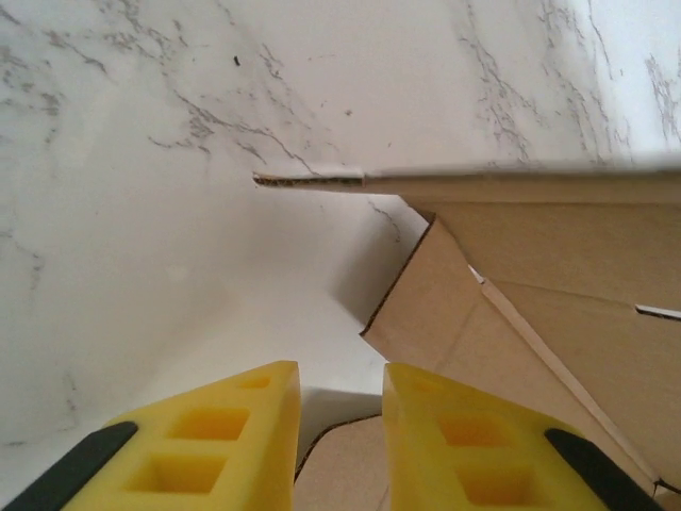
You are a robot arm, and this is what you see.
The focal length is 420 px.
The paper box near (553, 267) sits 4.5 in from the camera.
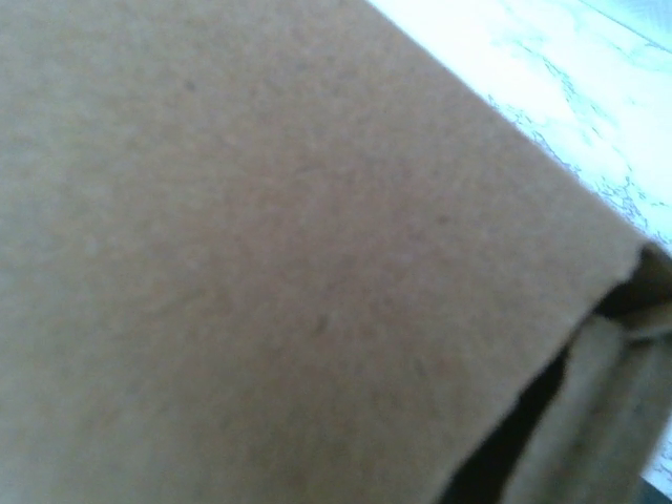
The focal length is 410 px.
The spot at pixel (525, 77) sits 10.3 in from the camera.
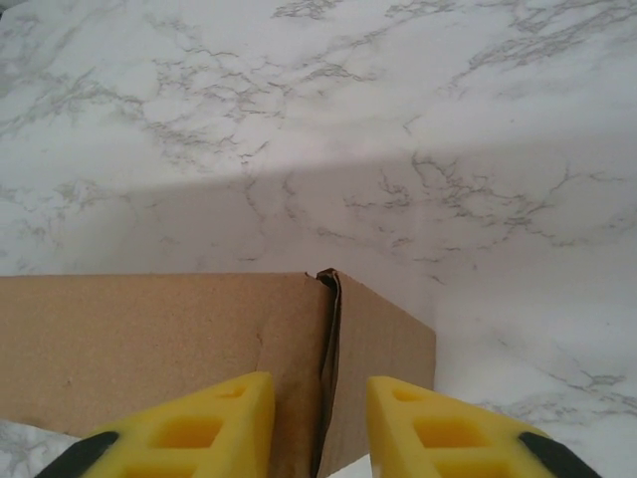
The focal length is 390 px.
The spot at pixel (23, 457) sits 13.8 in from the camera.
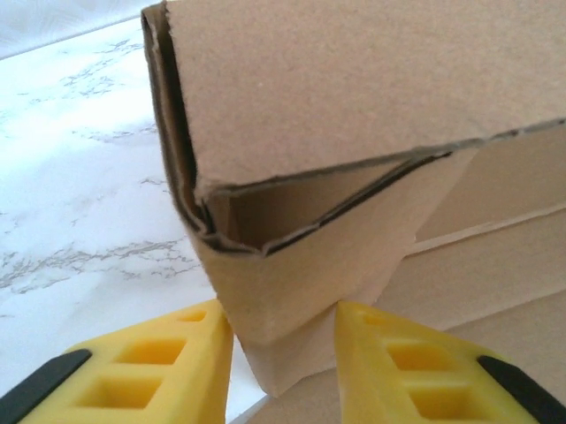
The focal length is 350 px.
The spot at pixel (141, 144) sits 9.9 in from the camera.
